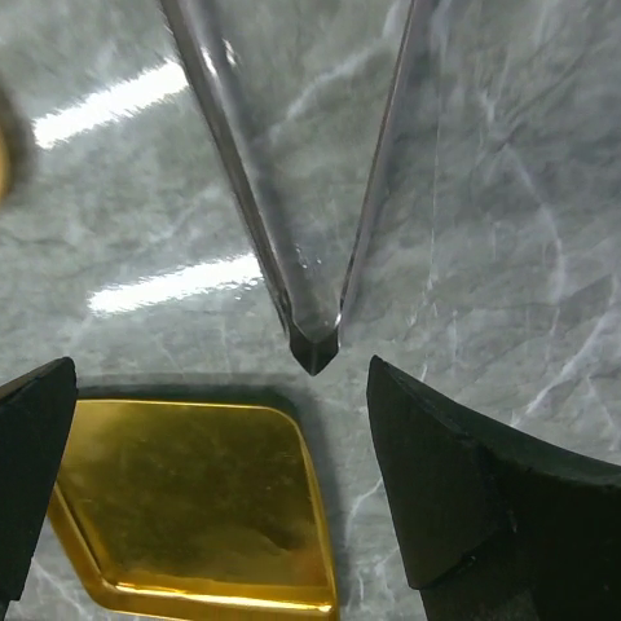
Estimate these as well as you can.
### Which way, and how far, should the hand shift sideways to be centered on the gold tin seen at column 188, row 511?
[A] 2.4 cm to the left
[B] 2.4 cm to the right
A

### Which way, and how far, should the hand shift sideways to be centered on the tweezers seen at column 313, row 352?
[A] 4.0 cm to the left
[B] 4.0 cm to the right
B

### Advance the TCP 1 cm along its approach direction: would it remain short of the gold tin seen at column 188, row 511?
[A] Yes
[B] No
A

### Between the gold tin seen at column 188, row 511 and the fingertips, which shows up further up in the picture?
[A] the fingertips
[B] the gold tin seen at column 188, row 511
A

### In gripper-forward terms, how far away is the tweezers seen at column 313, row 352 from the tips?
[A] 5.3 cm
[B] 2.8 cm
A

